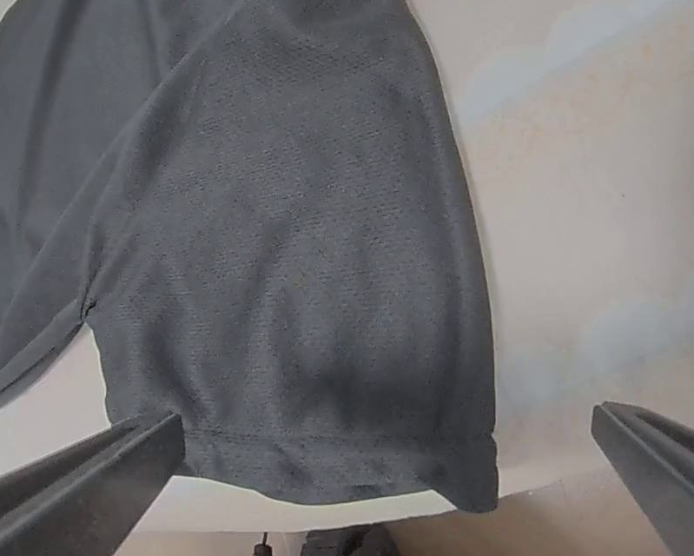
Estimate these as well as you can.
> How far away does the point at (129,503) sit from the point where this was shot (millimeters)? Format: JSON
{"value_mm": 78}
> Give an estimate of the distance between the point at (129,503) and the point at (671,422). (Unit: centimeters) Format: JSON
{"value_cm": 10.4}
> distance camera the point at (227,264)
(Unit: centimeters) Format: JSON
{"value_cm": 14.7}
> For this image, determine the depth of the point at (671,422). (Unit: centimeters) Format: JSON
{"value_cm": 7.6}
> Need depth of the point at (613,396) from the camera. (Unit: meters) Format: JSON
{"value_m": 0.106}
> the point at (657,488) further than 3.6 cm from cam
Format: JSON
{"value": true}
